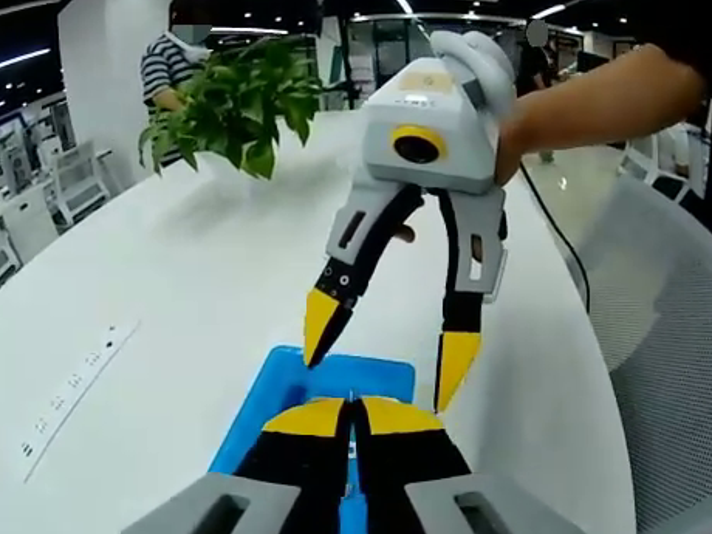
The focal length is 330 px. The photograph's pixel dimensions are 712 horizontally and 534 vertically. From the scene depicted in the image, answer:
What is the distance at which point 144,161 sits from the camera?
52.4cm

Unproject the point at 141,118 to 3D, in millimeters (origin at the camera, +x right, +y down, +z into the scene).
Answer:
(-2034, -1384, 2376)

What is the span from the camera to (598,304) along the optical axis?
0.348m

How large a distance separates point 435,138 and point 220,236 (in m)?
0.503

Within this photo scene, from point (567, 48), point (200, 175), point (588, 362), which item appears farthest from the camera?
point (567, 48)

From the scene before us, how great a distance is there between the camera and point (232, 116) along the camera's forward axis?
52.3 centimetres

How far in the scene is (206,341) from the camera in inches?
13.67

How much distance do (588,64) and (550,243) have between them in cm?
521.7

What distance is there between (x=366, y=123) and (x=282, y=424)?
0.437ft

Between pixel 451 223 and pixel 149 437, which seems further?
pixel 149 437

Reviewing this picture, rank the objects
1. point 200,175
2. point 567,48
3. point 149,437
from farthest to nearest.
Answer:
point 567,48
point 200,175
point 149,437

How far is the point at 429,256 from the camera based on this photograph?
1.504ft

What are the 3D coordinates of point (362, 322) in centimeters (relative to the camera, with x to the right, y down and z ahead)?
(0.8, 6.2, 36.3)

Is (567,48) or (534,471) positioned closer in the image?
(534,471)

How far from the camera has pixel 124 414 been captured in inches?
10.09

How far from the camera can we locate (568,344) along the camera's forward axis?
0.298m

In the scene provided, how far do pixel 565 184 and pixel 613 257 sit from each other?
2.599 meters

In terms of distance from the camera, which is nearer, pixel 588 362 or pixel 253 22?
pixel 588 362

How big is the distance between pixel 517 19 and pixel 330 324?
647.5cm

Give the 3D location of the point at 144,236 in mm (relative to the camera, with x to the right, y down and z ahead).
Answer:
(-448, -61, 588)

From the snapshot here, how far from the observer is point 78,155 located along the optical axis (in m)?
1.828

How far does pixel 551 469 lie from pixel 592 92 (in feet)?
0.988

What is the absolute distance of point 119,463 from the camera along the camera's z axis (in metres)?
0.208
